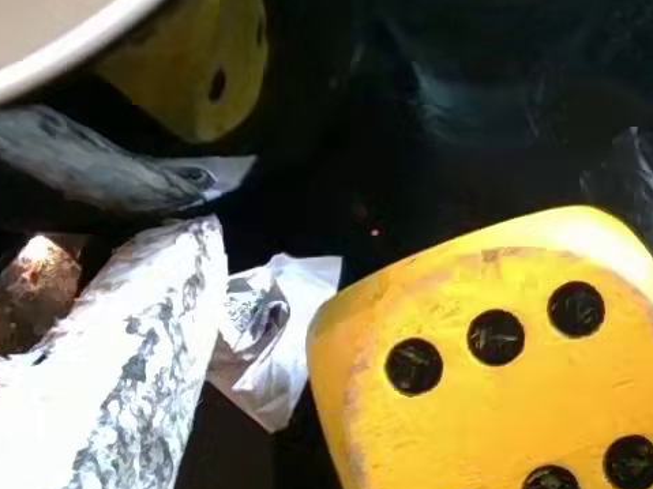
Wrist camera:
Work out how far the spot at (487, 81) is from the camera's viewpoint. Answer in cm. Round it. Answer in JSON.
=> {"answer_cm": 19}
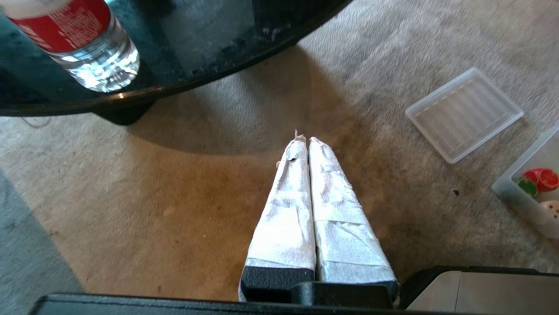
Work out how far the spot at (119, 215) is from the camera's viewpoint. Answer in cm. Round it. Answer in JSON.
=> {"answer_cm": 69}
